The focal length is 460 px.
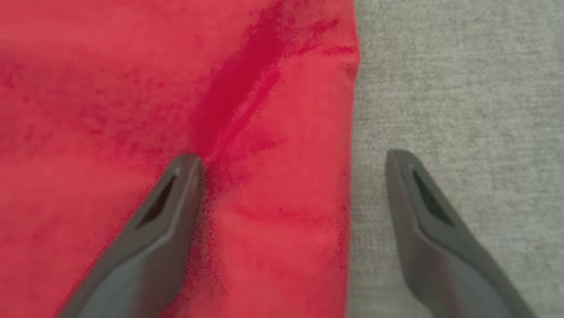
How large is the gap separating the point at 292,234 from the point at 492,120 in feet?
0.198

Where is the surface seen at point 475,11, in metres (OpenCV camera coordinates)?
(0.059, -0.045, 0.137)

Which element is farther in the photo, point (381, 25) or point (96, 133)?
point (381, 25)

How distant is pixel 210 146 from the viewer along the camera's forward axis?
11.3 cm

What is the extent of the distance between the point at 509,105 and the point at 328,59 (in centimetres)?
4.8

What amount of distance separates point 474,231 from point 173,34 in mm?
83

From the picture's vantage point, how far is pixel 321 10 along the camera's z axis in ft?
0.379

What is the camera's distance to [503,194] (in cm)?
10.7

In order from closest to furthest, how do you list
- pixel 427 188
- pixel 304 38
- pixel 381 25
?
pixel 427 188 < pixel 304 38 < pixel 381 25

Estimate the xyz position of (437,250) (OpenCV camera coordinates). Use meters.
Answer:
(0.027, 0.016, 0.081)

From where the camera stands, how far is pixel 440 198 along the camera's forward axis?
9.3 centimetres

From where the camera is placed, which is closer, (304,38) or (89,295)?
(89,295)

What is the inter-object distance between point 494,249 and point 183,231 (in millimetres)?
66

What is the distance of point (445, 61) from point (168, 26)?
0.076 metres

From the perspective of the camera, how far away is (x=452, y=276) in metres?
0.077

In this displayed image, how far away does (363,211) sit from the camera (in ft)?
0.355

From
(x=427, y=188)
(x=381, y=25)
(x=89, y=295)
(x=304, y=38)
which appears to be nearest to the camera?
(x=89, y=295)

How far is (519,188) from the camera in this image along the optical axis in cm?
10.7

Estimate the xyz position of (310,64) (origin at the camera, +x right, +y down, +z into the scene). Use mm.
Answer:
(7, -24, 115)

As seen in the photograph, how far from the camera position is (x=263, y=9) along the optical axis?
0.367 feet

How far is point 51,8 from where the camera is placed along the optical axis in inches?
4.58

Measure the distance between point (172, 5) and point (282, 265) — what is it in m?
0.069

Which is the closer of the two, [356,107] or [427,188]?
[427,188]
